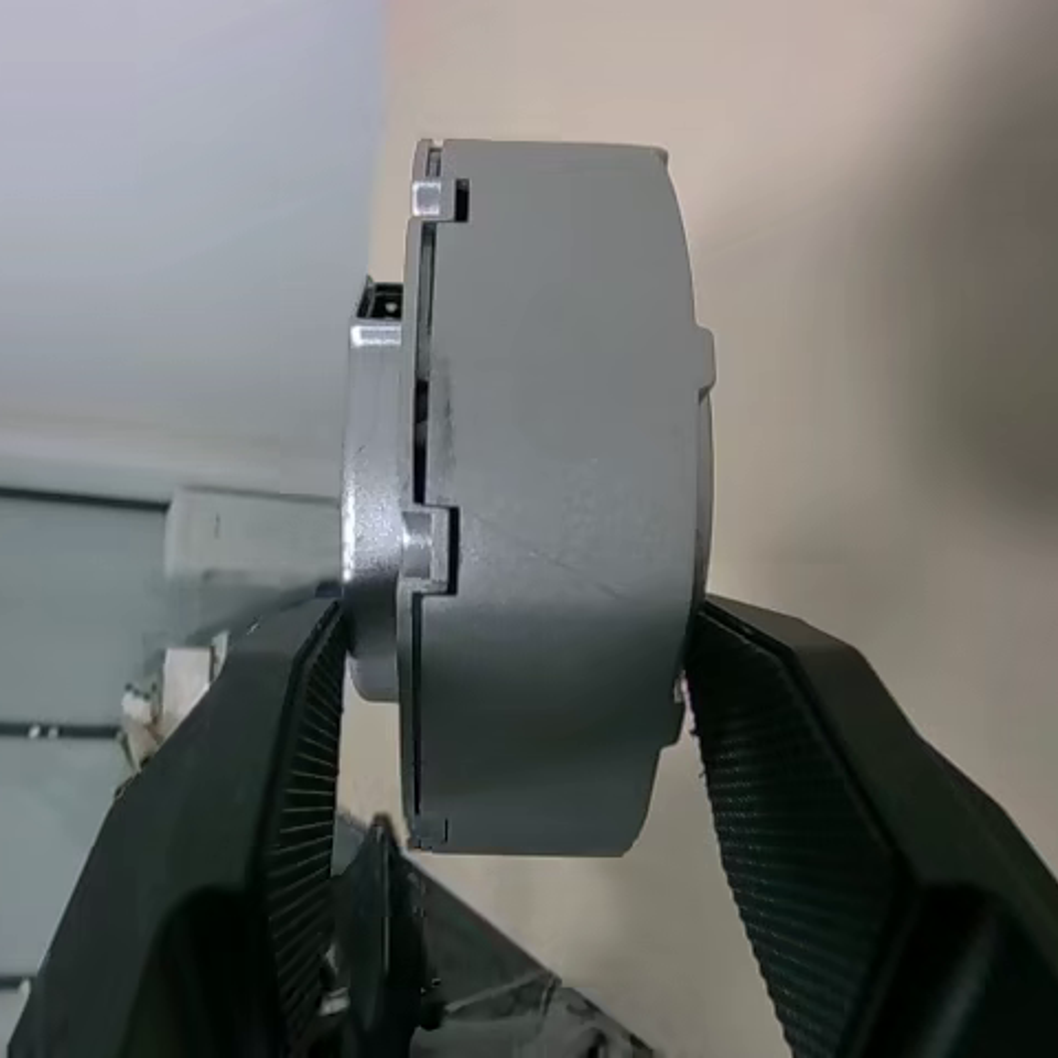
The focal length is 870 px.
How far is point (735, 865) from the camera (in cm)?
8.5
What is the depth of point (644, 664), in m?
0.087
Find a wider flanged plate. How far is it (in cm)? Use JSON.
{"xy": [525, 479], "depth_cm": 8.6}
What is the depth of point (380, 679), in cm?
9.7
